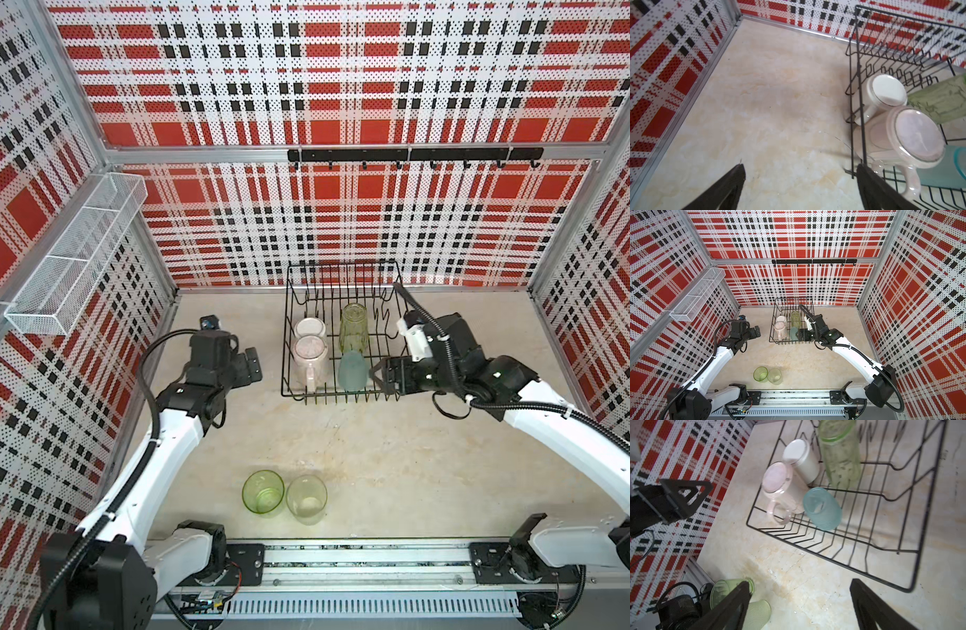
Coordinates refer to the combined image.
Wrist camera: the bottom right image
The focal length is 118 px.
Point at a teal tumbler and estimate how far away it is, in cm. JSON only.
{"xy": [822, 509], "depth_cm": 21.6}
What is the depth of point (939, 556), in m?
0.22
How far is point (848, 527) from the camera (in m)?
0.30
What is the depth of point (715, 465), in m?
0.58
